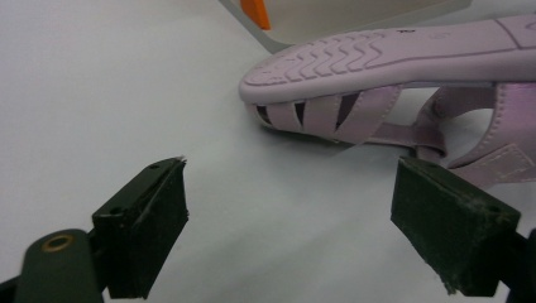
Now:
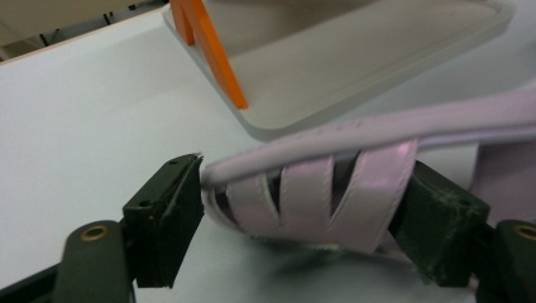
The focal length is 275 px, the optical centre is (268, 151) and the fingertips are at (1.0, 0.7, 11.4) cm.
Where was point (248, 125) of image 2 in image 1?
[270, 42]
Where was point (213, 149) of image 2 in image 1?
[235, 62]
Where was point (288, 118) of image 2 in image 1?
[304, 38]
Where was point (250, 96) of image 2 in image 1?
[273, 20]
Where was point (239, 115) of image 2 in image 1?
[261, 35]
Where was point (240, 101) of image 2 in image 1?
[265, 23]
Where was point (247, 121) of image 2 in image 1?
[270, 39]
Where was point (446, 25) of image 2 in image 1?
out of view
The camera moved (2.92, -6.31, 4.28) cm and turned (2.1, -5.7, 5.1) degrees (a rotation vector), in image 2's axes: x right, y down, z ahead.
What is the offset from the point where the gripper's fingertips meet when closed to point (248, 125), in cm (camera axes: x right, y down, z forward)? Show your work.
In image 1: (270, 42)
Lens distortion: small
Corrected for the turn = (270, 42) rotated by (-2.1, 5.7, -5.1) degrees = (288, 52)
Disparity in y = 52 - 125 = -73 px
Pixels from centre = 52 - 151 = -99 px
Depth = (focal length * move down - pixels from centre * move ahead) / disparity = (275 * (-6.31) - (-99) * 4.28) / (-73) = (-1735.25 - (-423.72)) / (-73) = -1311.53 / (-73) = 18.0 cm
Right of the camera = (x - centre x) * depth / focal length = (248 - 268) * 18.0 / 275 = -1.3 cm
Down from the camera = (y - centre y) * depth / focal length = (125 - 151) * 18.0 / 275 = -1.7 cm
From the fingertips = (right, down, depth) - fingertips = (-1.3, -1.7, 18.0) - (1.0, 0.7, 11.4) = (-2.3, -2.4, 6.6) cm
Between the fingers? no
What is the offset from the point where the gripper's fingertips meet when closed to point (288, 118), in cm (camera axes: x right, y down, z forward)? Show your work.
In image 1: (304, 38)
Lens distortion: small
Corrected for the turn = (304, 38) rotated by (-2.1, 5.7, -5.1) degrees = (322, 44)
Disparity in y = 44 - 118 = -74 px
Pixels from centre = 44 - 151 = -107 px
Depth = (focal length * move down - pixels from centre * move ahead) / disparity = (275 * (-6.31) - (-107) * 4.28) / (-74) = (-1735.25 - (-457.96)) / (-74) = -1277.29 / (-74) = 17.3 cm
Right of the camera = (x - centre x) * depth / focal length = (288 - 268) * 17.3 / 275 = 1.3 cm
Down from the camera = (y - centre y) * depth / focal length = (118 - 151) * 17.3 / 275 = -2.1 cm
From the fingertips = (right, down, depth) - fingertips = (1.3, -2.1, 17.3) - (1.0, 0.7, 11.4) = (0.3, -2.8, 5.9) cm
Between the fingers? no
